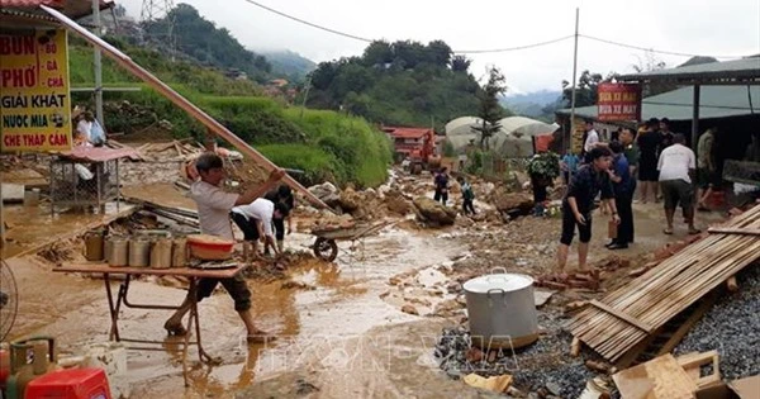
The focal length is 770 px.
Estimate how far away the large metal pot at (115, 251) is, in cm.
691.0
